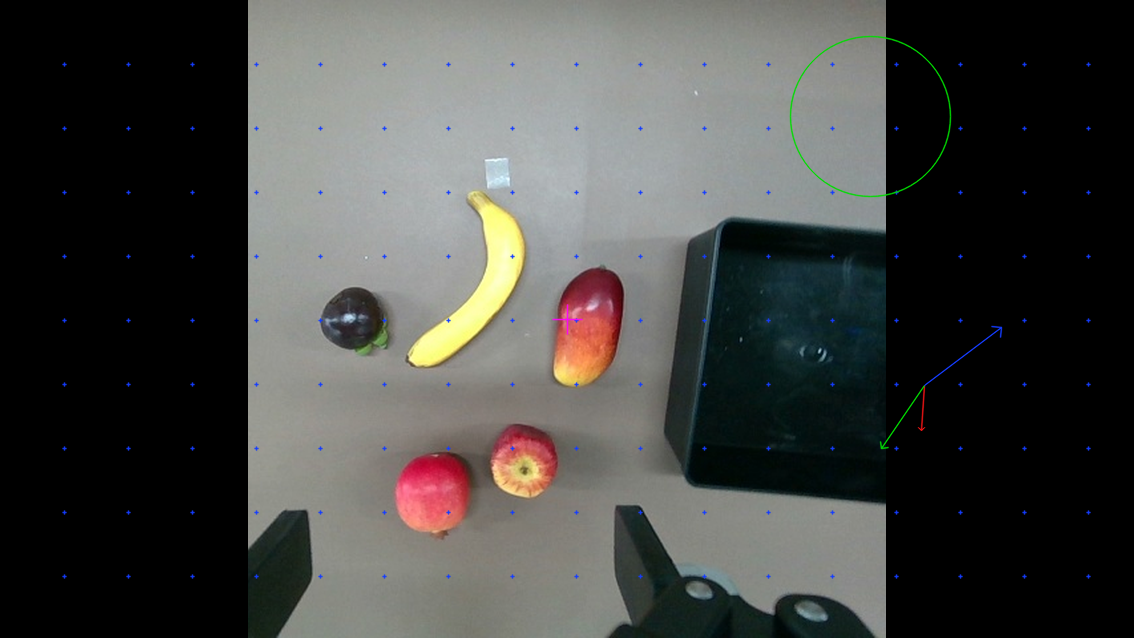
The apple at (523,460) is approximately 65 mm in width.
